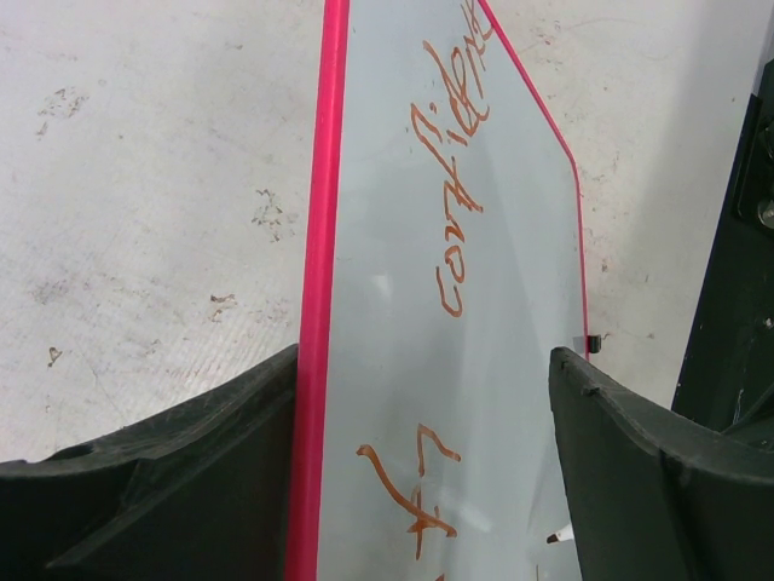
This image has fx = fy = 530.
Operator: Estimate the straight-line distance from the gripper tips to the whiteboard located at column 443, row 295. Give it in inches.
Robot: 1.8
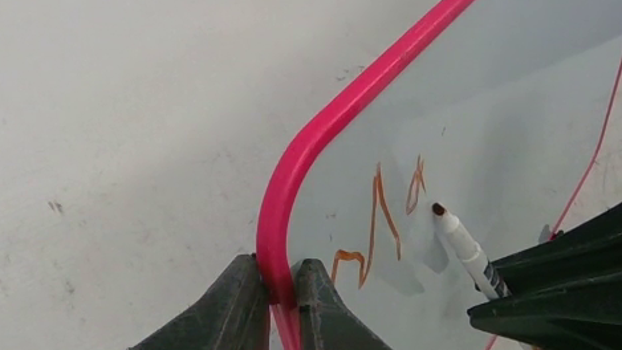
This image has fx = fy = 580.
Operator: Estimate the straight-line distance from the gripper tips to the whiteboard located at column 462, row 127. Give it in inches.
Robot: 3.7
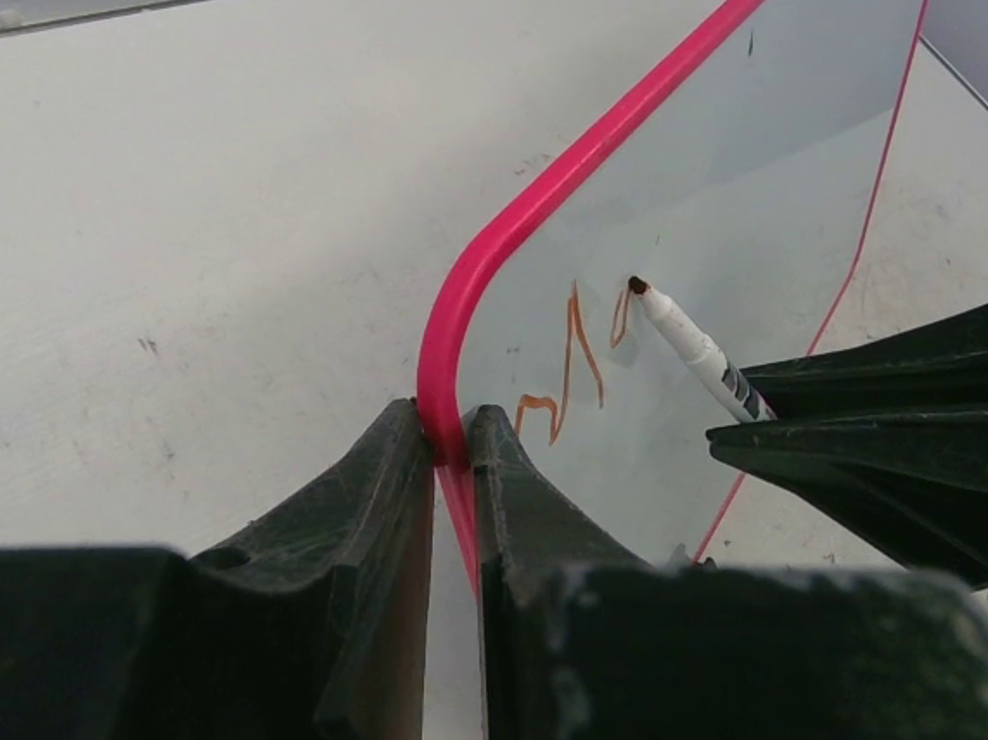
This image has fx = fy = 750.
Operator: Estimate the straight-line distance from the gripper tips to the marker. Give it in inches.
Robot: 3.3
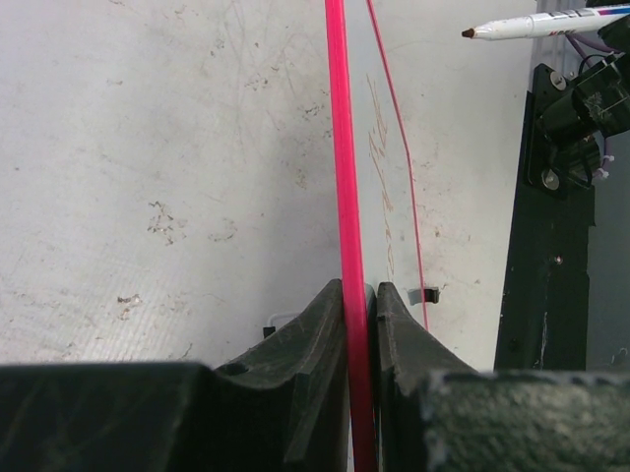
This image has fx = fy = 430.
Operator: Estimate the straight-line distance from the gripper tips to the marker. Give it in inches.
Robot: 5.7
